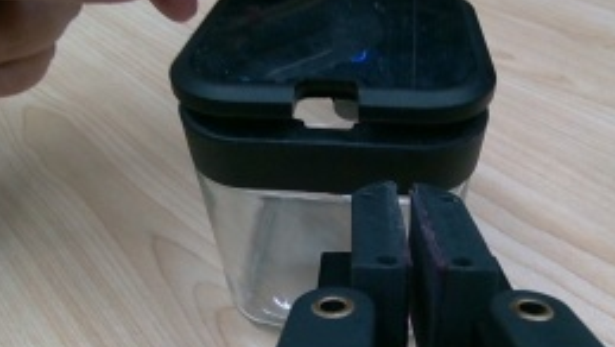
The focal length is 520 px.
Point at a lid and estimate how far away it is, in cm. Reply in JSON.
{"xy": [347, 36], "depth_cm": 13.1}
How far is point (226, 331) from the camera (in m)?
0.170
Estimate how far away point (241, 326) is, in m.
0.171
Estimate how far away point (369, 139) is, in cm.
11.2
